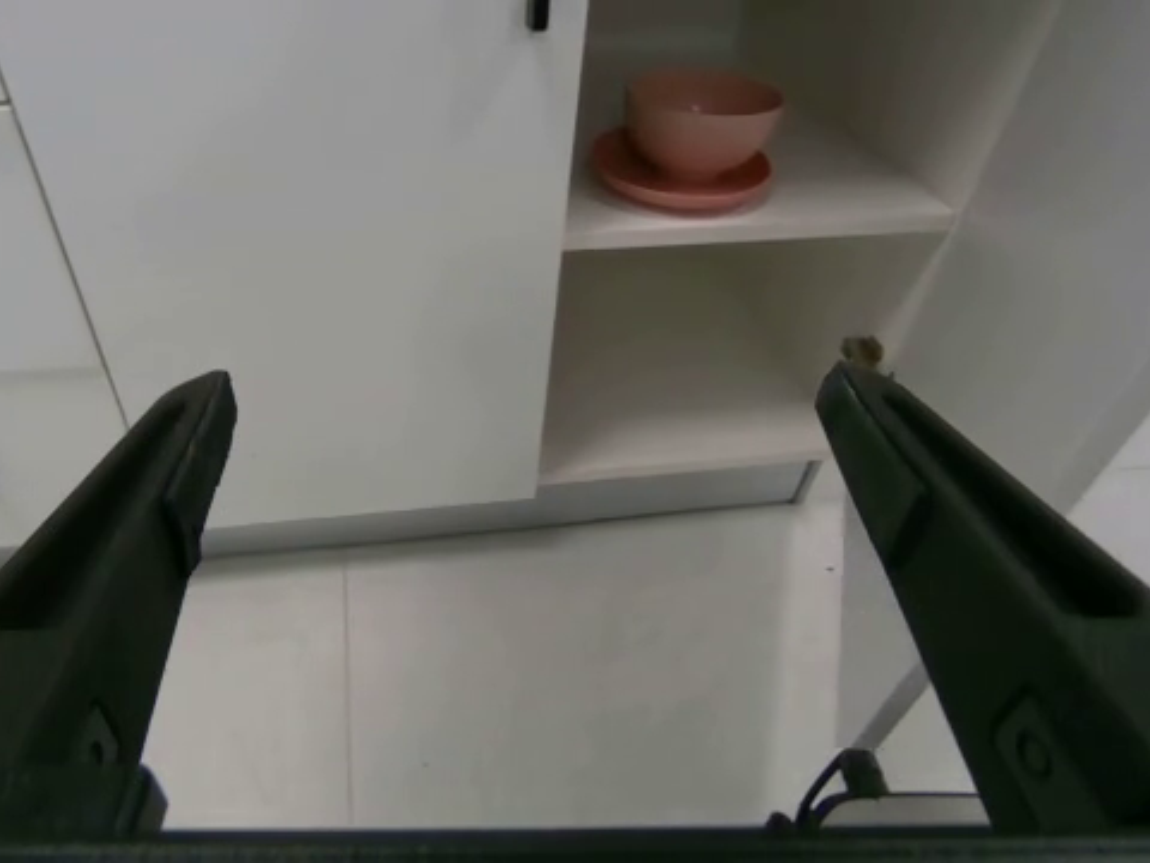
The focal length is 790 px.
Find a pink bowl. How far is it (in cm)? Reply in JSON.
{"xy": [695, 128], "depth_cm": 68.6}
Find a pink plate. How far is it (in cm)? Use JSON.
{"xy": [736, 190], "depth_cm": 71.0}
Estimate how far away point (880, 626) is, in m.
0.870
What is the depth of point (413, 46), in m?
0.544
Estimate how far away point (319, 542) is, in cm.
91.2
